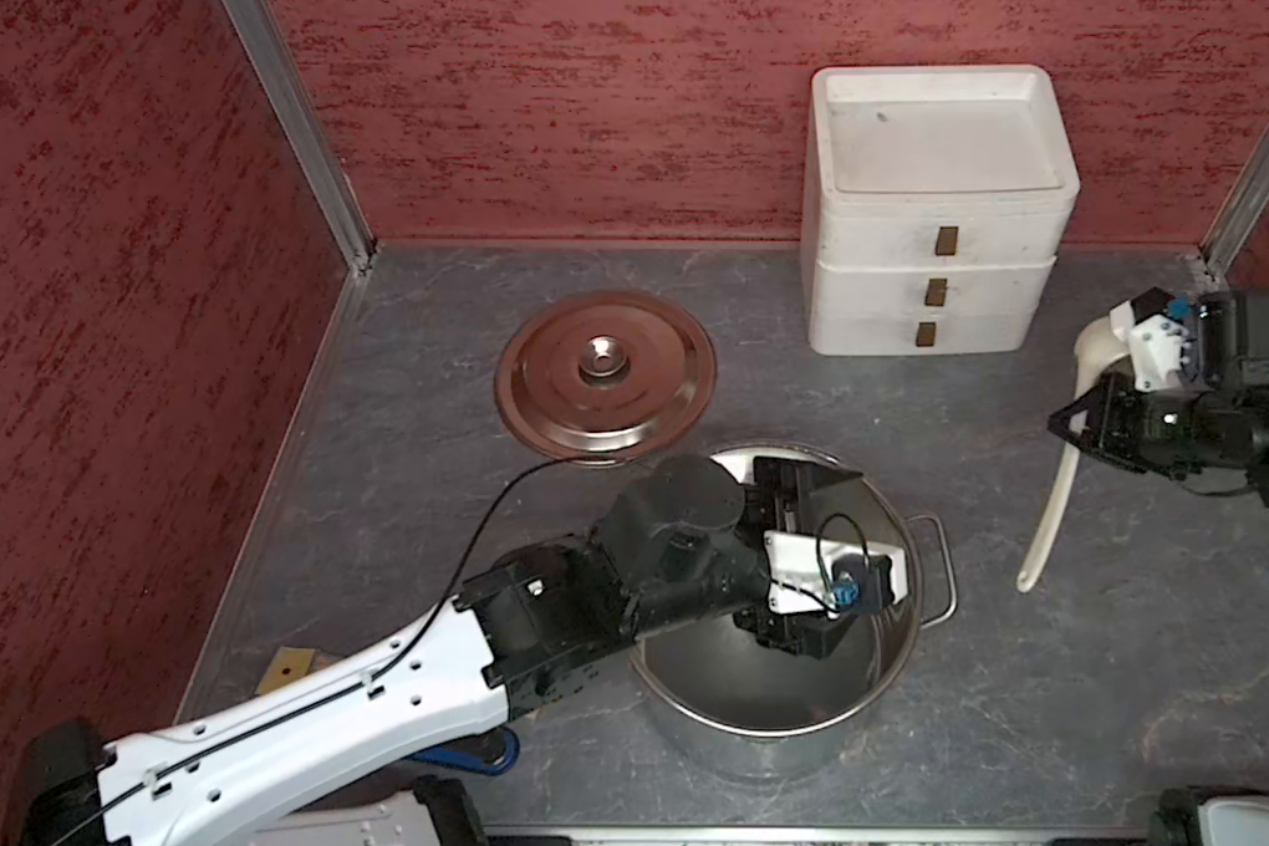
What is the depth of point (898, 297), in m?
1.036
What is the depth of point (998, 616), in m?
0.912
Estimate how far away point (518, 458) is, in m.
1.022
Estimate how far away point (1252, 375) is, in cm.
60.3
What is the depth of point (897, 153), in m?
0.995
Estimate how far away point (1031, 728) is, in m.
0.842
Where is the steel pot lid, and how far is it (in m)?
(594, 378), 1.080 m
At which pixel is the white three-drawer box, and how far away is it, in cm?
(937, 202), 93.3 cm
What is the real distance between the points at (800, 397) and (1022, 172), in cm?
35.9
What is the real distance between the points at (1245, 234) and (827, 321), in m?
0.610
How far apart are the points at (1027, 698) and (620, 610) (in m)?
0.520
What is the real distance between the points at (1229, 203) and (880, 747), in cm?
84.4
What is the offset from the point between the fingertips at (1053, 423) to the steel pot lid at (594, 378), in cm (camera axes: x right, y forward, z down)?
-45.6, 28.0, -2.5
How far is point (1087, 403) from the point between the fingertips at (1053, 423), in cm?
5.0
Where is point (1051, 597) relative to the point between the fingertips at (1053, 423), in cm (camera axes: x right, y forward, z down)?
4.0, 12.2, 19.1
